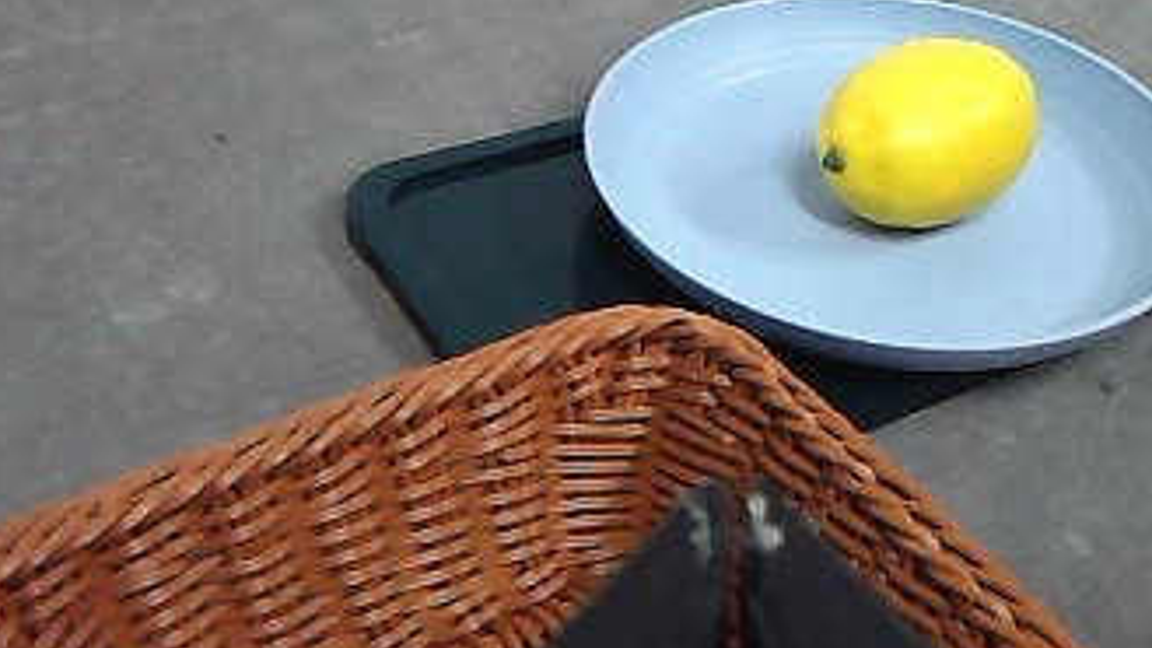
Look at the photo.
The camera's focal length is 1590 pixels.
1. Taking x to grow rightward, would the offset dx = x_object - x_centre for the basket at pixel (292, 600) be negative or positive?
(A) positive
(B) negative
B
2. Which half of the frame is the better place to drop a tool that must not touch the lemon, right or left?
(A) left
(B) right
A
3. Looking at a transparency of this image from its reverse side, is the lemon to the right or left?
(A) right
(B) left
B
4. If air were blown at the basket at pixel (292, 600) from the outside inward toward the photo's middle, which way would the basket at pixel (292, 600) be pushed, right or left?
(A) left
(B) right
B
